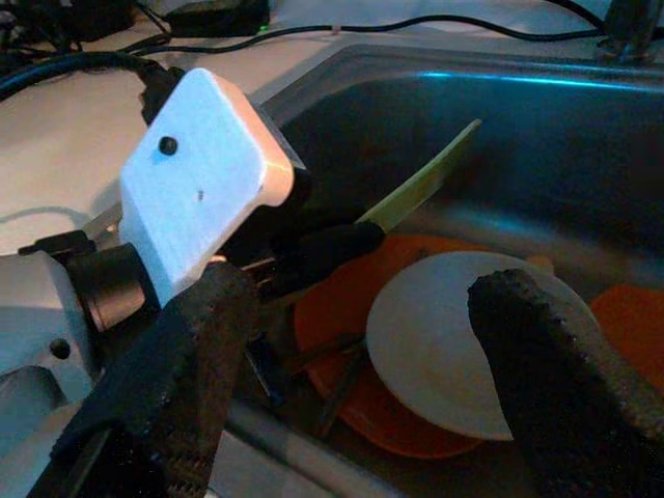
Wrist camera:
Guess how far pixel (430, 459) is from the lens. (Unit: centimeters)
=> 29.1 cm
what is the distance from camera to pixel (448, 45) minus the distance to pixel (174, 327)
(Unit: centimeters)
=> 35.0 cm
Pixel (130, 322) and pixel (389, 227): how much farther off is the second one? (Unit: centimeters)
=> 8.7 cm
Now find how far pixel (430, 459) is from pixel (17, 25). (Unit: centimeters)
=> 74.7 cm
